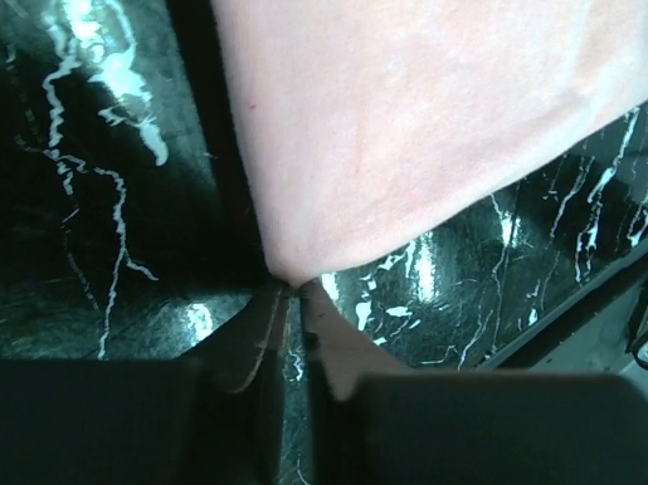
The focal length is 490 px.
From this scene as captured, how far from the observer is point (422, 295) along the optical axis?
0.671 feet

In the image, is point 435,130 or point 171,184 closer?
point 171,184

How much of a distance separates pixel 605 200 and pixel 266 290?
0.222 m

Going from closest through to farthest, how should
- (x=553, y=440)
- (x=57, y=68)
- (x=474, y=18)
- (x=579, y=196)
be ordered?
(x=553, y=440)
(x=57, y=68)
(x=474, y=18)
(x=579, y=196)

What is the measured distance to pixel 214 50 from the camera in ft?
0.353

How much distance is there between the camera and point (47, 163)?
97mm

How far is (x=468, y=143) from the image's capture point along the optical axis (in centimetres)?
15.1

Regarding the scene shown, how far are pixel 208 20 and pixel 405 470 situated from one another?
0.098 metres

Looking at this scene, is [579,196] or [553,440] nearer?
[553,440]

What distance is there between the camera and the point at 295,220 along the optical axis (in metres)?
0.125

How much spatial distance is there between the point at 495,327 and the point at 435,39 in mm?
175

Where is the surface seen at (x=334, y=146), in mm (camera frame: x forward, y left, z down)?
(122, -2, -24)

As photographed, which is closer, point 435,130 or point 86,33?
point 86,33

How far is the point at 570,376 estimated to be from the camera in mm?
36

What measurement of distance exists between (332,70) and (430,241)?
0.094 metres

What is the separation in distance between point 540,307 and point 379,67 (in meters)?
0.212

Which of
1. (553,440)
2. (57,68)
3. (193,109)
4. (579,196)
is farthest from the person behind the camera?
(579,196)

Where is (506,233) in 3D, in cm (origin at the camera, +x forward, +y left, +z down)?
(22.2, -8.1, -0.4)

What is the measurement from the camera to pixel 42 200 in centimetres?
10.0

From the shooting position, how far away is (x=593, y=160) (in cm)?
24.1

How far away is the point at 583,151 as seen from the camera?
23.1 centimetres

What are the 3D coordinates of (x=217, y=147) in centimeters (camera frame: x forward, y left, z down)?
(11.9, 2.6, -2.3)

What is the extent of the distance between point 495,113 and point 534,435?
13.8cm
